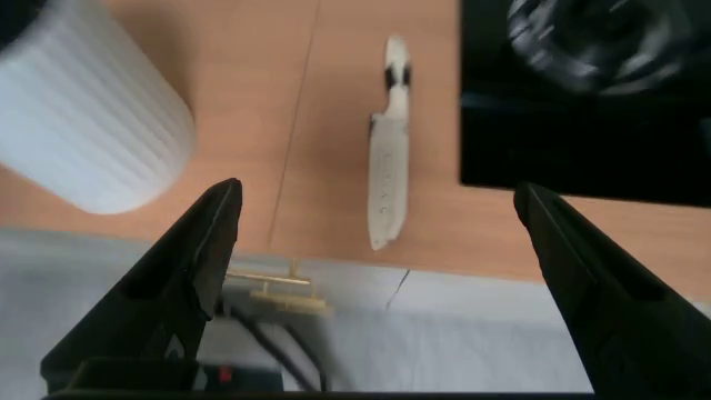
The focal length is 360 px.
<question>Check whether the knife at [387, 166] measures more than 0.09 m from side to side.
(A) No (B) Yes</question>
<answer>(A)</answer>
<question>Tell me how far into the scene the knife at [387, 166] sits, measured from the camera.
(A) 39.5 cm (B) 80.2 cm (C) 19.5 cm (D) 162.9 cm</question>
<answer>(A)</answer>
